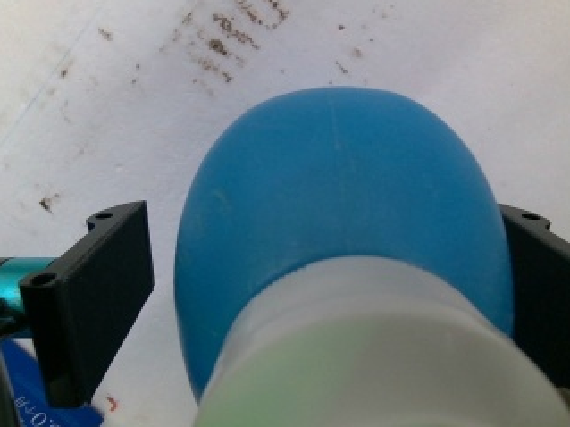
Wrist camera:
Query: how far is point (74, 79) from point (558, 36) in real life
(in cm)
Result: 25.3cm
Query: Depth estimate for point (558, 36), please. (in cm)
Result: 19.5cm
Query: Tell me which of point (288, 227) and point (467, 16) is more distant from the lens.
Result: point (467, 16)
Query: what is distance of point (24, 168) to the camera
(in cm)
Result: 22.0cm
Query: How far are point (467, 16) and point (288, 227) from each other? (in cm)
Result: 18.3cm
